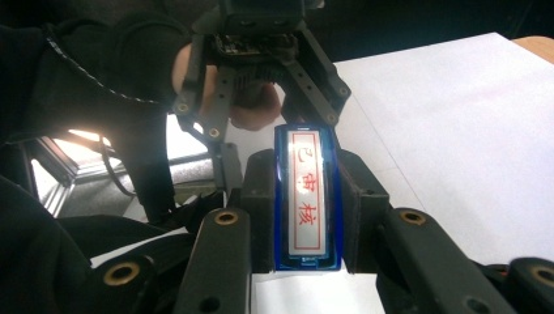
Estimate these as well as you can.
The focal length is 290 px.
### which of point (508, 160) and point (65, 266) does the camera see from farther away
point (508, 160)

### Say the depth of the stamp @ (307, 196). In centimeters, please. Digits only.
8.7

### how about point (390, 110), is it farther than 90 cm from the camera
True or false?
False

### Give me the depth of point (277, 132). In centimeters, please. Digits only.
9.9

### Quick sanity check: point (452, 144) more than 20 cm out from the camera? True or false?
True

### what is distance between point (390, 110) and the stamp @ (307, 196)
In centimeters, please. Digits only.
34.4

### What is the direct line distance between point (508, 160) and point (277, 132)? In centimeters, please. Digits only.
33.0

